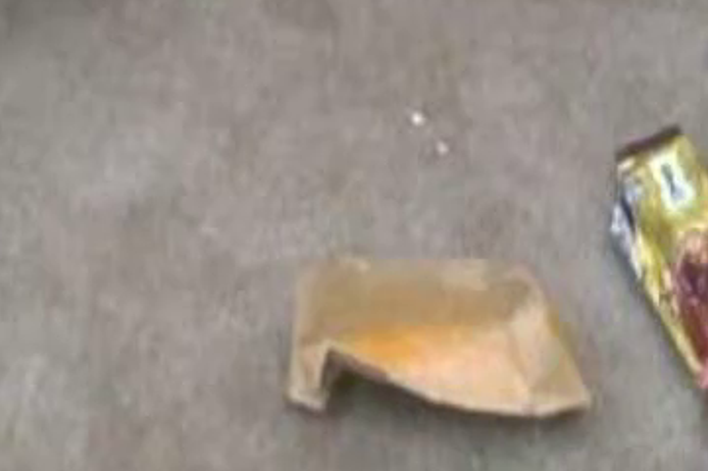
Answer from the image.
spatial distance the yellow-brown candy wrapper to the tan paper scrap:
18 centimetres
distance camera to the tan paper scrap:
57 centimetres
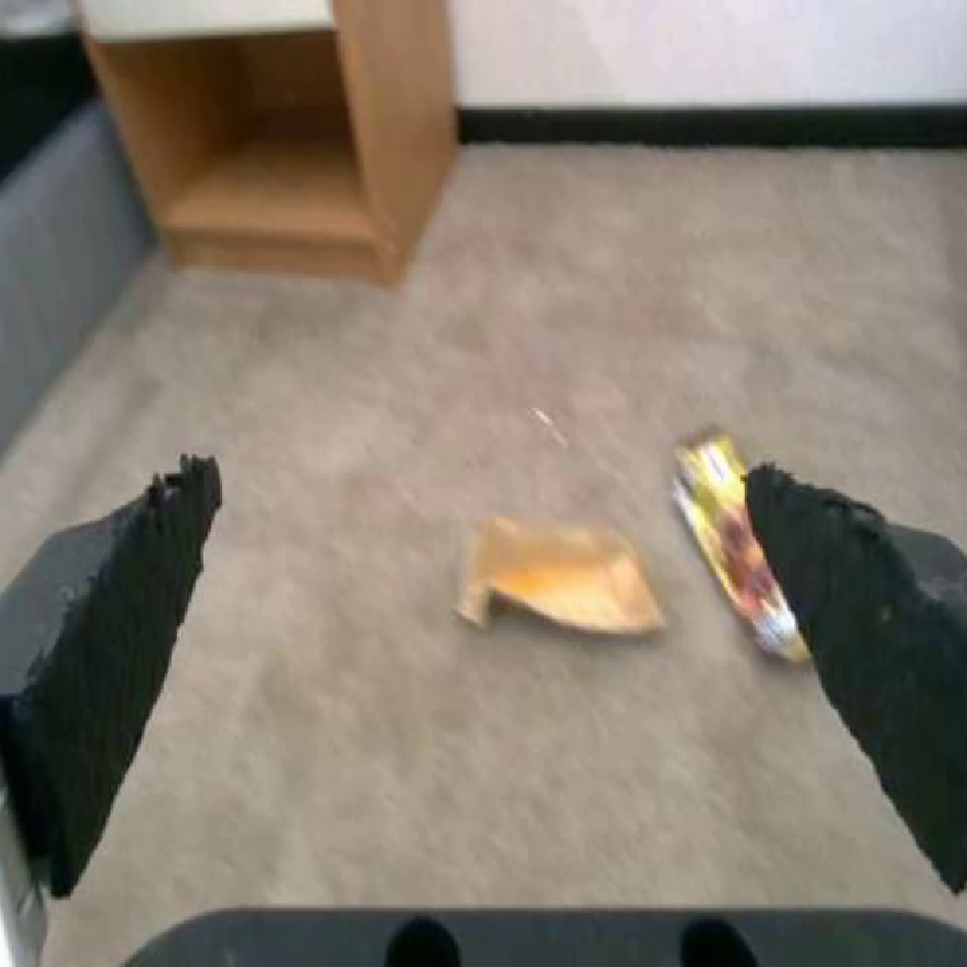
distance camera to the paper scrap:
58 centimetres
